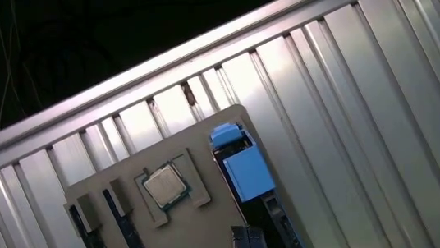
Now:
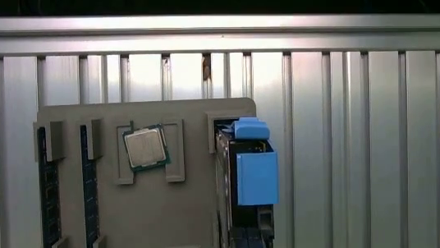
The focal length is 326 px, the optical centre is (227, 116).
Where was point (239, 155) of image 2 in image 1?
[225, 161]
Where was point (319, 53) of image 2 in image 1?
[281, 38]
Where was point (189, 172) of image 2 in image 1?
[212, 191]
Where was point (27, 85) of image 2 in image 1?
[47, 176]
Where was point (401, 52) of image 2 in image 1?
[354, 4]
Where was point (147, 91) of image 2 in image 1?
[147, 137]
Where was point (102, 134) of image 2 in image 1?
[124, 190]
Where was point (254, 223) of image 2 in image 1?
[265, 212]
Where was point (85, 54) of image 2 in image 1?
[83, 129]
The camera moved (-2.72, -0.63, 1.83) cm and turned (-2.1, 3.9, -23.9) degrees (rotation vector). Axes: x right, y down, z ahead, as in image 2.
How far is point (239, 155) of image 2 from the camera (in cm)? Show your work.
Same point in image 1: (225, 161)
Lens distortion: small
With the camera's turn undone = (225, 161) rotated by (2.1, -3.9, 23.9) degrees = (188, 140)
Parallax in x = 188 - 239 = -51 px
Pixels from centre = 188 - 227 = -39 px
Depth = (focal length · move right - pixels from centre · move ahead) / parallax = (326 · (-2.72) - (-39) · 1.83) / (-51) = (-886.72 - (-71.37)) / (-51) = -815.35 / (-51) = 16.0 cm
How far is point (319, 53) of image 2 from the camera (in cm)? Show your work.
Same point in image 1: (281, 38)
Lens distortion: small
With the camera's turn undone = (281, 38) rotated by (2.1, -3.9, 23.9) degrees = (289, 51)
Parallax in x = 289 - 319 = -30 px
Pixels from centre = 289 - 227 = 62 px
Depth = (focal length · move right - pixels from centre · move ahead) / parallax = (326 · (-2.72) - 62 · 1.83) / (-30) = (-886.72 - 113.46) / (-30) = -1000.18 / (-30) = 33.3 cm
